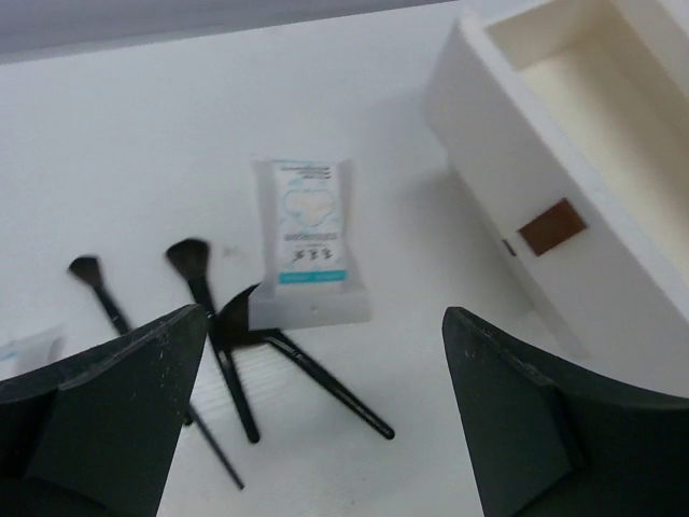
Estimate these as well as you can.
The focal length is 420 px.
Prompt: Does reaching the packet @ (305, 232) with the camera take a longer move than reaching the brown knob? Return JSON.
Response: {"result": "yes"}

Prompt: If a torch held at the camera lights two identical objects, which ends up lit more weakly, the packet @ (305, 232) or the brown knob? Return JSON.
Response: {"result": "the packet"}

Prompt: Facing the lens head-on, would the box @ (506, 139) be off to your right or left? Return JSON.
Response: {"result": "left"}

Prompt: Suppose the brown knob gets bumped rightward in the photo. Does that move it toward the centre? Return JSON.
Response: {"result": "no"}

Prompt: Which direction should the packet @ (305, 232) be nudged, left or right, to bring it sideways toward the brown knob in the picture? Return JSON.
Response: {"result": "right"}

